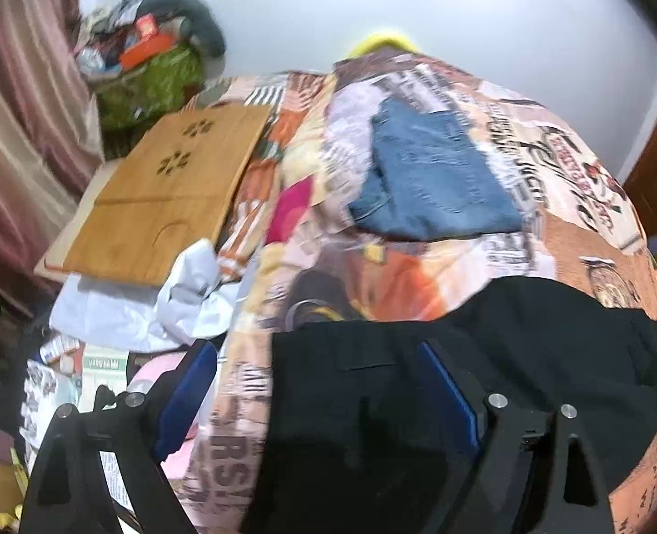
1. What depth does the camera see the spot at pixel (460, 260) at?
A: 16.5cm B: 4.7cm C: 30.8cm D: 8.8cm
C
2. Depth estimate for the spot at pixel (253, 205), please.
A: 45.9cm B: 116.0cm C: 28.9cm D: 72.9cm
A
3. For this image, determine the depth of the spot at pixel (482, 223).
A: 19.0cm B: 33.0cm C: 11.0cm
B
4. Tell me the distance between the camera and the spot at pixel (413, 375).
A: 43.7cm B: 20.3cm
B
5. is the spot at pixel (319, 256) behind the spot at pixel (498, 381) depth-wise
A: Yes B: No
A
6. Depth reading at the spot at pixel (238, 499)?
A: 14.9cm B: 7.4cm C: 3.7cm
A
